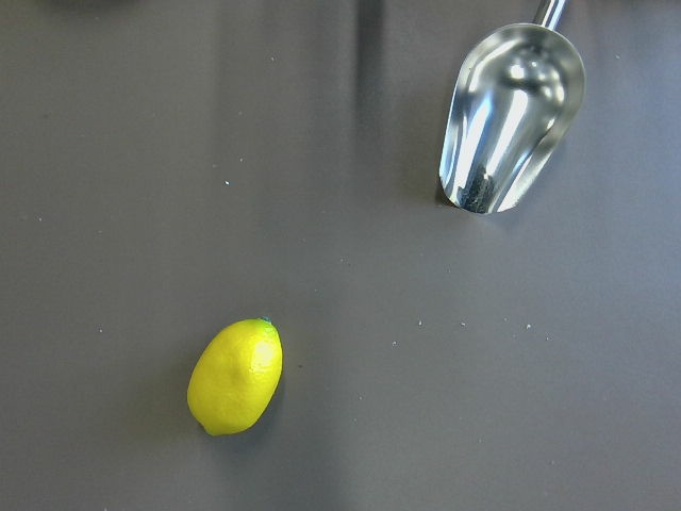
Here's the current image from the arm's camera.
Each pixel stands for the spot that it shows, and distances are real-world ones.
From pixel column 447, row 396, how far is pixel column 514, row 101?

Roughly 24.5 cm

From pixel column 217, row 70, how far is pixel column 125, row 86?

Roughly 8.4 cm

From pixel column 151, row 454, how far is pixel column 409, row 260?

Roughly 26.2 cm

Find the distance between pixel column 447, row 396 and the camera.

Roughly 39.4 cm

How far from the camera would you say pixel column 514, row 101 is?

Roughly 40.1 cm

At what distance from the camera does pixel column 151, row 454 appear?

Roughly 39.8 cm

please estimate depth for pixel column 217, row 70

Roughly 43.8 cm

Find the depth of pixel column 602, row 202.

Roughly 40.9 cm

